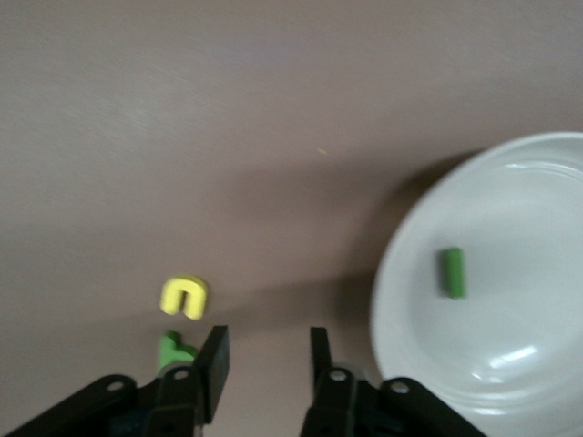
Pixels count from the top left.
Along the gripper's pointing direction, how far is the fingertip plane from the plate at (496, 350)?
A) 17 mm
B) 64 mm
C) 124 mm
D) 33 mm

B

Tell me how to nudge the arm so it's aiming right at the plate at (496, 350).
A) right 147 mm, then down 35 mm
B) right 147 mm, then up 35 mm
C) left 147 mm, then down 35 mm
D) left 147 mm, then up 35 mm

A

